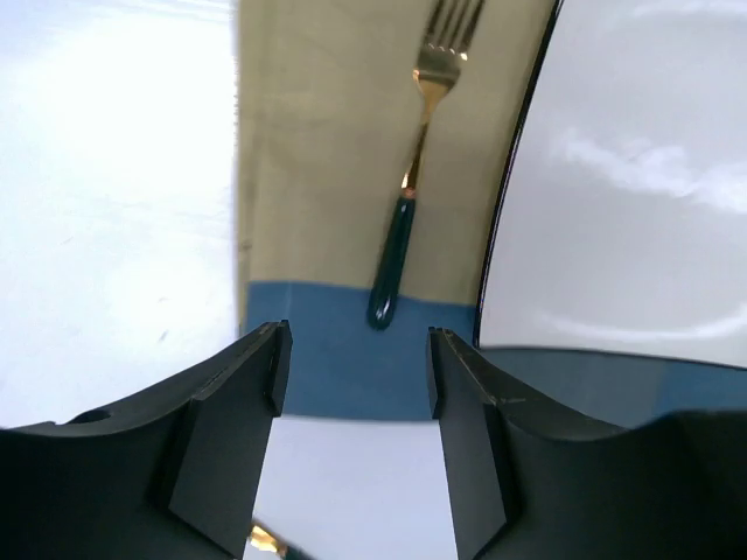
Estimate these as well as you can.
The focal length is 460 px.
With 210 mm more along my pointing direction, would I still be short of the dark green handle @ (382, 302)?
Nope.
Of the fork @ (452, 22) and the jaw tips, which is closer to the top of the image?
The fork @ (452, 22).
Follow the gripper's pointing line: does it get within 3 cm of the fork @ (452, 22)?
Nope.
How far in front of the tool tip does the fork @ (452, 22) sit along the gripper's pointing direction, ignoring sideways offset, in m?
0.159 m.
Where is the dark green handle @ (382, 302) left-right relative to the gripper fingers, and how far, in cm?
1.1 cm to the right.
